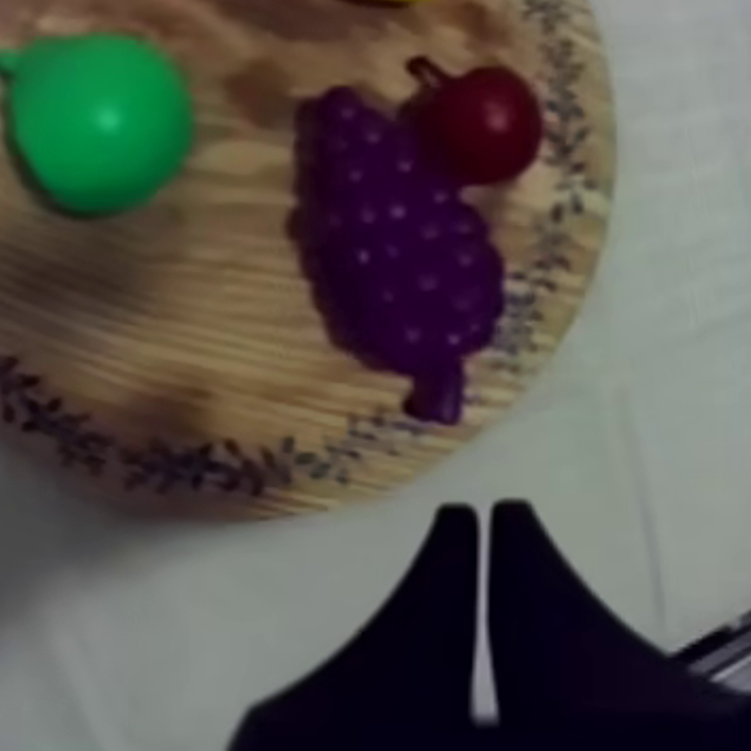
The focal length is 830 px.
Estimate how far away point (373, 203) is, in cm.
30.0
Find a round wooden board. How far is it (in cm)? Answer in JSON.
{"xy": [128, 330], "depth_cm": 32.0}
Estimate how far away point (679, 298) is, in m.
0.40
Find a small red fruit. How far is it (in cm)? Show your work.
Pixel: (475, 107)
Edges: (416, 125), (540, 111)
Size in pixels = √((540 - 416)² + (125 - 111)²) = 125 px
Real size ≈ 5.0 cm
Distance = focal length · real size / size in pixels = 830 · 5.0 / 125 = 33.2 cm
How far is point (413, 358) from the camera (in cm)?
31.0
